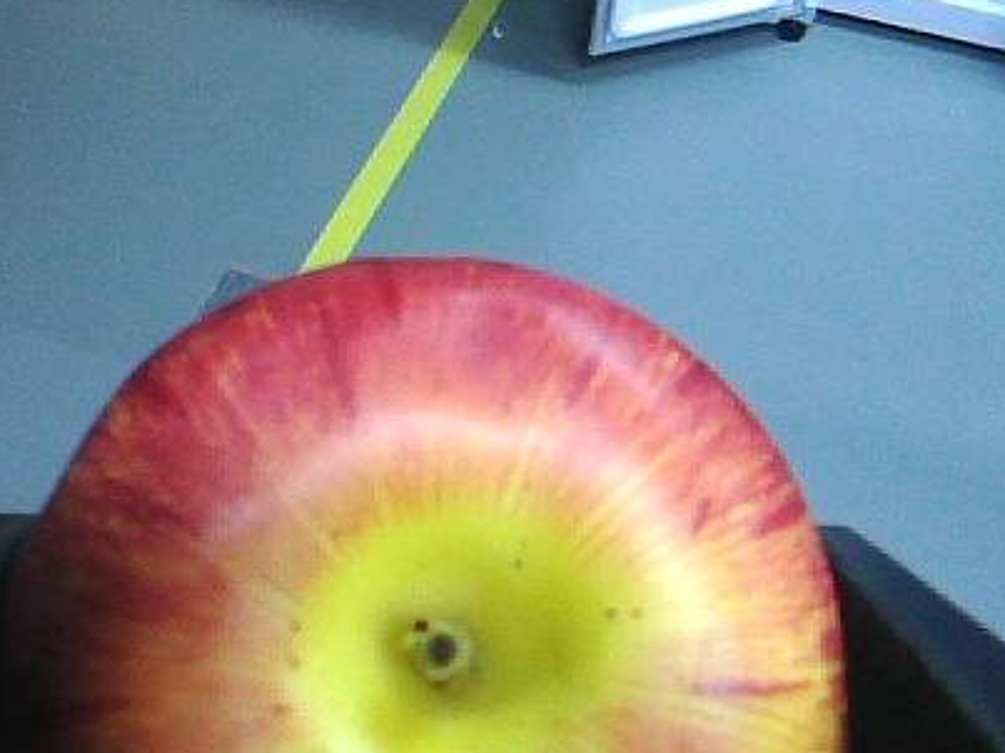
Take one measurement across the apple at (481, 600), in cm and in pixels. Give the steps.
Actual span ≈ 6.8 cm
Edge pixels: (21, 600), (834, 600)
Span in pixels = 834 − 21 = 813 px
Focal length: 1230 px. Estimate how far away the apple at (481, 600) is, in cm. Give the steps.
Depth = focal length × actual span / span in pixels = 1230 × 6.8 / 813 = 10.3 cm
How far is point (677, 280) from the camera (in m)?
1.71
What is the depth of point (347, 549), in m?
0.10
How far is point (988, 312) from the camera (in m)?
1.67
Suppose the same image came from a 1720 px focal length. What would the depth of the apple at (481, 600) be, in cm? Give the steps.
Depth = focal length × actual span / span in pixels = 1720 × 6.8 / 813 = 14.4 cm
